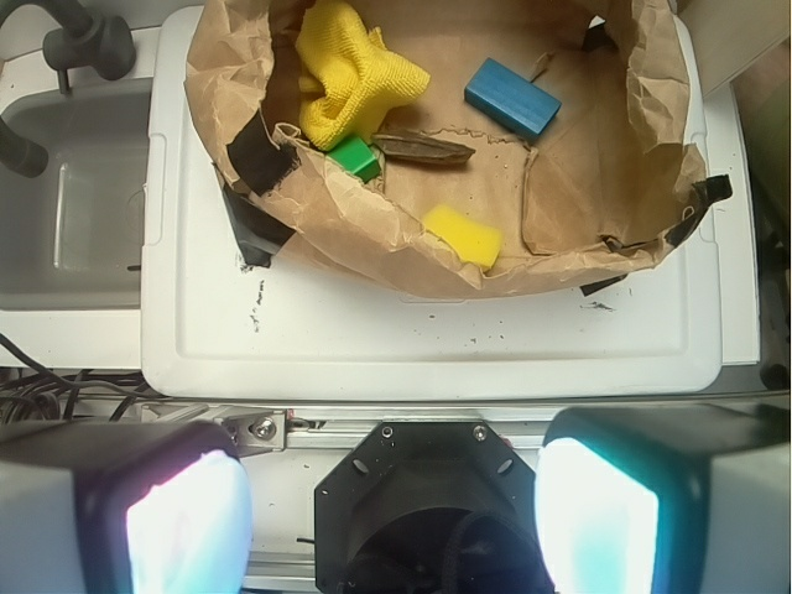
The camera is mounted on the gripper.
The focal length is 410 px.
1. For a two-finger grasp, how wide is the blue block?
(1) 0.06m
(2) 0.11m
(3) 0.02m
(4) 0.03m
4
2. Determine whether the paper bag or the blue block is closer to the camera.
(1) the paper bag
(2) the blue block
1
